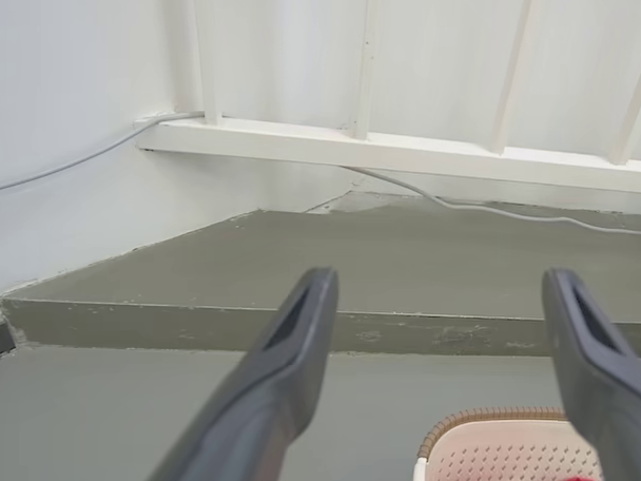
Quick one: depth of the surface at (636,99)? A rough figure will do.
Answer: Roughly 655mm.
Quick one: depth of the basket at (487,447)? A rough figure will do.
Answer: Roughly 480mm.
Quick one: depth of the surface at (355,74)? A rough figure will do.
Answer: Roughly 895mm.
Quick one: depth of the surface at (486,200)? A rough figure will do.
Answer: Roughly 973mm.
